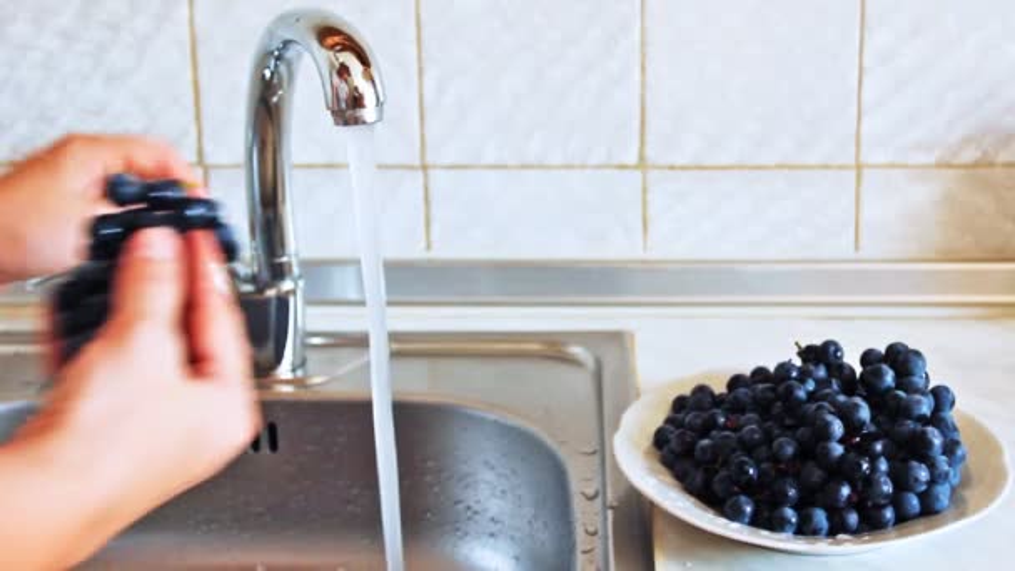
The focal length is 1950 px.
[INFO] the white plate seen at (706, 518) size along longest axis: 0.2 meters
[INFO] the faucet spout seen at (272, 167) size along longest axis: 0.3 meters
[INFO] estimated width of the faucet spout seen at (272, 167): 0.1 meters
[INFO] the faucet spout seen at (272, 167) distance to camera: 1.5 meters
